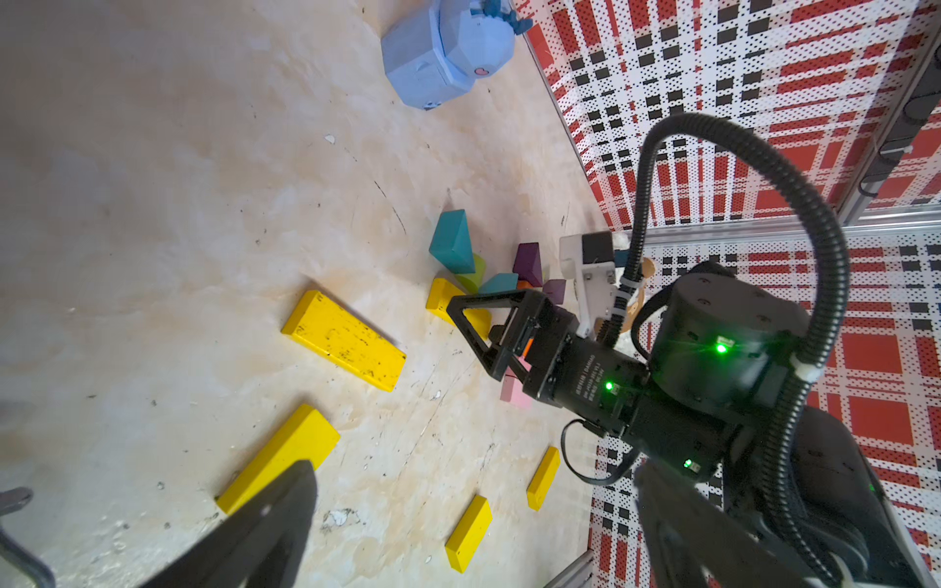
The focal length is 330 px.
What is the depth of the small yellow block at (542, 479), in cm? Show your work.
True span: about 9.3 cm
Edges: (530, 507), (556, 449)
Apparent span = sqrt((556 - 530)^2 + (507 - 449)^2) = 64 px
Depth = focal length * true span / apparent span = 330 * 9.3 / 64 = 48.0 cm
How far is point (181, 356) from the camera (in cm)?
16.4
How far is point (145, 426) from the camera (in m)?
0.153
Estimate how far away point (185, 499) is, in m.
0.165
